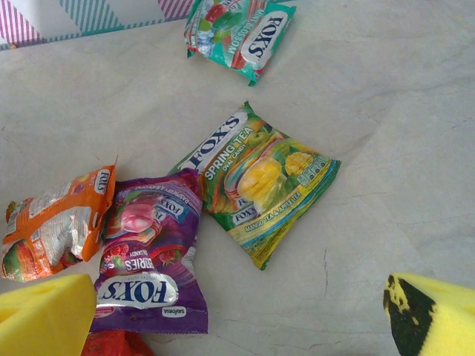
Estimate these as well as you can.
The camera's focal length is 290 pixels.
**With sorted(objs, key=lambda o: o.x), would the orange pouch seen at [56, 222] appear before or after a detection at the image's centre column?**
before

**If you're looking at the purple pouch seen at [152, 252] in the image and want to look at the yellow-green pouch seen at [260, 182] next, which way do you shift your gaze, right or left?**
right

**If a spotlight sweeping sideways lit the yellow-green pouch seen at [260, 182] first and then the purple pouch seen at [152, 252], which way was it moving, left or right?**
left

